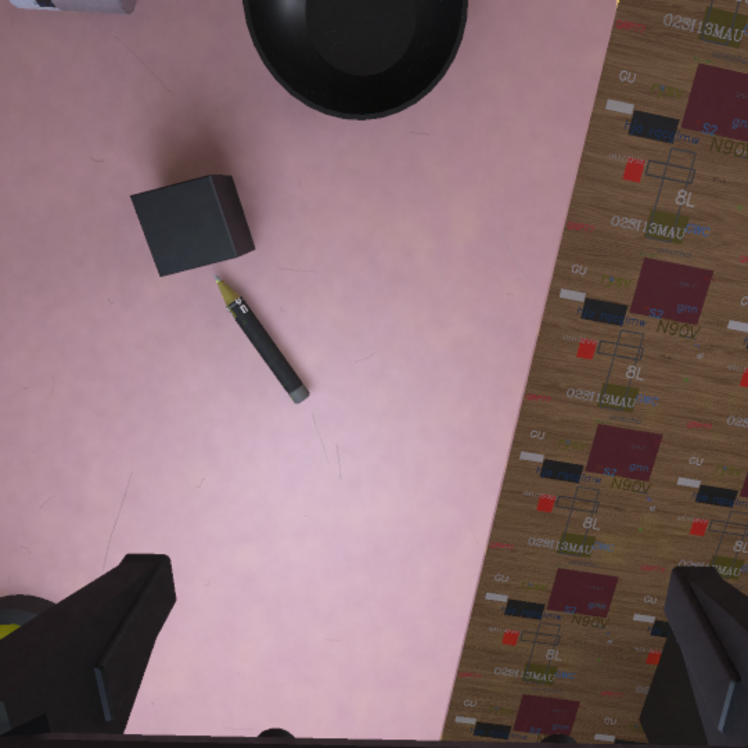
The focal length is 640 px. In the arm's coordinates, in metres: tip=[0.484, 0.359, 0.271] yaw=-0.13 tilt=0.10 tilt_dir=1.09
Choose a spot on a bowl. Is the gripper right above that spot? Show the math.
Bowl: pixel (358, 50)
Where the gripper would land: (413, 305)
Offset right in the picture ≈ -0.035 m
Offset up in the picture ≈ 0.154 m
Picture right, in the arm's axes = (cos(yaw), sin(yaw)) = (cos(-0.13), sin(-0.13)) = (0.992, -0.130)
Picture up, in the arm's axes = (-sin(yaw), cos(yaw)) = (0.130, 0.992)
Move = offset right × picture right + offset up × picture up = -0.035 × (0.992, -0.130) + 0.154 × (0.130, 0.992) = (-0.015, 0.157) m
Goal = tip + move = (0.484, 0.359) + (-0.015, 0.157) = (0.469, 0.516) m
Distance to move = √((-0.015)² + 0.157²) = 0.158 m
Lined up (within 0.02 m)? 0.158 ≥ 0.02, so no
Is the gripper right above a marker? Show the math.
Marker: pixel (263, 342)
Where the gripper would land: (413, 305)
Offset right in the picture ≈ -0.099 m
Offset up in the picture ≈ -0.025 m
Picture right, in the arm's axes = (cos(yaw), sin(yaw)) = (cos(-0.13), sin(-0.13)) = (0.992, -0.130)
Picture up, in the arm's axes = (-sin(yaw), cos(yaw)) = (0.130, 0.992)
Move = offset right × picture right + offset up × picture up = -0.099 × (0.992, -0.130) + (-0.025) × (0.130, 0.992) = (-0.101, -0.012) m
Goal = tip + move = (0.484, 0.359) + (-0.101, -0.012) = (0.383, 0.347) m
Distance to move = √((-0.101)² + (-0.012)²) = 0.102 m
Lined up (within 0.02 m)? 0.102 ≥ 0.02, so no
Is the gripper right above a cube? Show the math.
Cube: pixel (193, 223)
Where the gripper would land: (413, 305)
Offset right in the picture ≈ -0.127 m
Offset up in the picture ≈ 0.054 m
Picture right, in the arm's axes = (cos(yaw), sin(yaw)) = (cos(-0.13), sin(-0.13)) = (0.992, -0.130)
Picture up, in the arm's axes = (-sin(yaw), cos(yaw)) = (0.130, 0.992)
Move = offset right × picture right + offset up × picture up = -0.127 × (0.992, -0.130) + 0.054 × (0.130, 0.992) = (-0.119, 0.070) m
Goal = tip + move = (0.484, 0.359) + (-0.119, 0.070) = (0.365, 0.429) m
Distance to move = √((-0.119)² + 0.070²) = 0.138 m
Lined up (within 0.02 m)? 0.138 ≥ 0.02, so no
